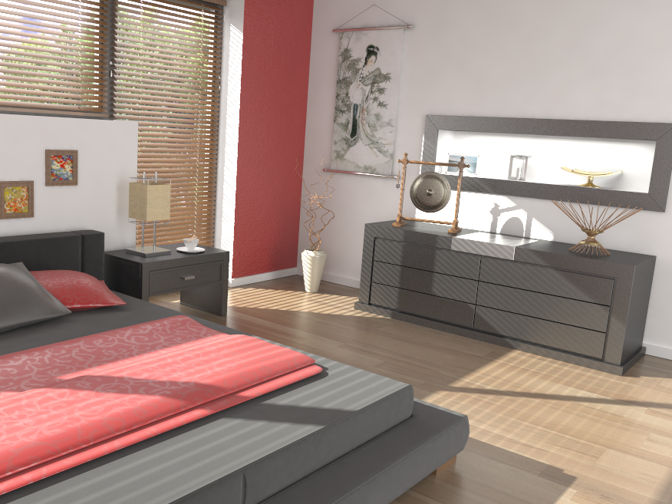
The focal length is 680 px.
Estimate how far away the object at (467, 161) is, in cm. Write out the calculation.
Opposite edges: (448, 162), (477, 162)
True size: about 20.7 cm
Apparent size = 477 - 448 = 29 px
Depth = focal length * true size / apparent size = 680 * 20.7 / 29 = 485.4 cm
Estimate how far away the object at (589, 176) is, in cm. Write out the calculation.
Opposite edges: (561, 168), (622, 172)
True size: about 38.5 cm
Apparent size = sqrt((622 - 561)^2 + (172 - 168)^2) = 61 px
Depth = focal length * true size / apparent size = 680 * 38.5 / 61 = 429.2 cm
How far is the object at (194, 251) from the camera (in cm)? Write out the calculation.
Opposite edges: (176, 249), (205, 249)
True size: about 18.3 cm
Apparent size = 205 - 176 = 29 px
Depth = focal length * true size / apparent size = 680 * 18.3 / 29 = 429.1 cm
